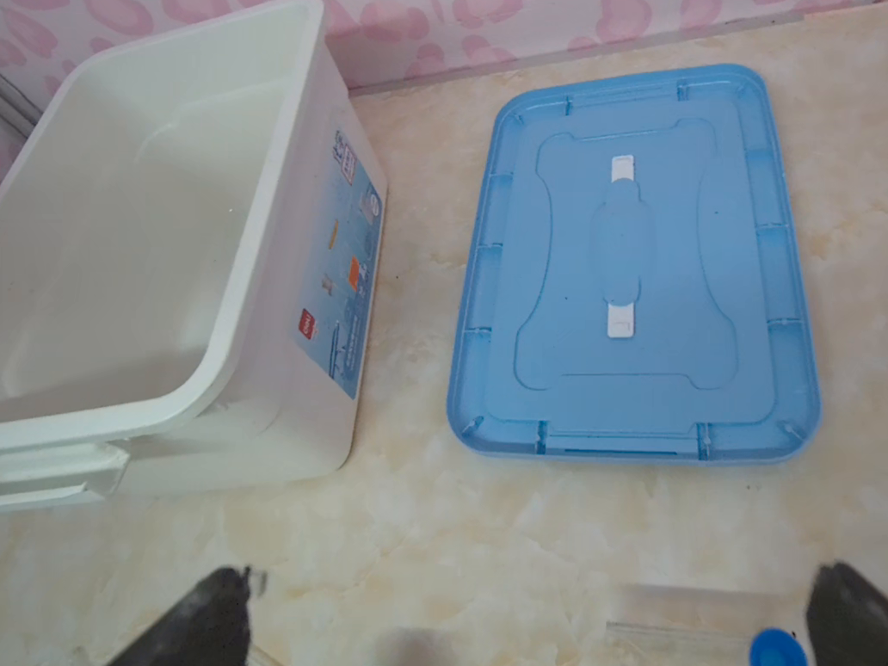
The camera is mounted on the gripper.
Input: Does the lid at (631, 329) have a width larger than 590 millimetres?
A) Yes B) No
Output: B) No
Input: In camera terms, the target is the blue cap at (774, 652): what left/right, up/down and forward/back move should the lid at (631, 329) make to get there?
A) 0 millimetres right, 68 millimetres down, 240 millimetres back B) 0 millimetres right, 68 millimetres up, 240 millimetres back
Output: A) 0 millimetres right, 68 millimetres down, 240 millimetres back
